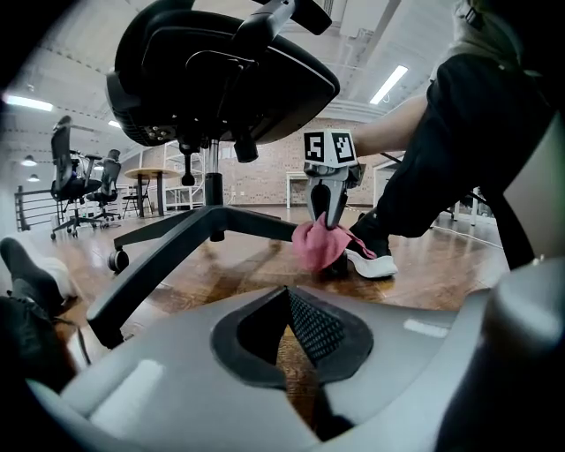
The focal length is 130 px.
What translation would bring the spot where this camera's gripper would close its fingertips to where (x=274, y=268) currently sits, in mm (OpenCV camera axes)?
(-30, 71, 234)

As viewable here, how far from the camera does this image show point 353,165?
0.711ft

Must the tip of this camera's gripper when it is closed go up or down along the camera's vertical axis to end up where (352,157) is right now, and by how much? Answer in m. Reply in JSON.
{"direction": "up", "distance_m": 0.170}

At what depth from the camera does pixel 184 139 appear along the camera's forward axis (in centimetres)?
25.1

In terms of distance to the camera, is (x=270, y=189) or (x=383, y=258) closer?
(x=383, y=258)

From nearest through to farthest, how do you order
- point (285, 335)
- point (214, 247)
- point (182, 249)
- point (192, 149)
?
point (285, 335), point (182, 249), point (192, 149), point (214, 247)

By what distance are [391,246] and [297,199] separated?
2.926 m

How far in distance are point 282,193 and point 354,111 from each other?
314.4 centimetres

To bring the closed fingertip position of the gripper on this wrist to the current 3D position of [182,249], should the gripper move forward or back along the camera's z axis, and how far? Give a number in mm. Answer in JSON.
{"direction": "forward", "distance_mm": 76}

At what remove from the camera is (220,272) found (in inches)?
12.43

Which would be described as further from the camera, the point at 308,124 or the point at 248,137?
the point at 308,124

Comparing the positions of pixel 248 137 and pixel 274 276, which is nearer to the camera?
pixel 274 276

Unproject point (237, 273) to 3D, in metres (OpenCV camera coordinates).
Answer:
(-0.115, 0.130, 0.318)

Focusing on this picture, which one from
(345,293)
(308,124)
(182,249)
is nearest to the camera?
(182,249)

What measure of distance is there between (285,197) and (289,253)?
2999 millimetres

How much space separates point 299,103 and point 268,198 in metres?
3.127

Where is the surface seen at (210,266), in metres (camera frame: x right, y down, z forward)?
(-0.208, 0.126, 0.343)

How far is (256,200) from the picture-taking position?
3395 millimetres

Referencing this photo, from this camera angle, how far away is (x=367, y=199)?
3212mm

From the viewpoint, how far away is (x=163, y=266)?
0.142 m

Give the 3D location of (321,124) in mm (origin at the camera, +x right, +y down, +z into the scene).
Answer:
(1043, -2638, 3055)

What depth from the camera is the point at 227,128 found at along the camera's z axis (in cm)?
31.4

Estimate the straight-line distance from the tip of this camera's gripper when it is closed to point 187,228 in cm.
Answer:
20.5

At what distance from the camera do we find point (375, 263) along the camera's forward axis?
258mm

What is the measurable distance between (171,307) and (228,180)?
3.646 m

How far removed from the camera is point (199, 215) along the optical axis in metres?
0.257

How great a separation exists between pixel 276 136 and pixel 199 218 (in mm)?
420
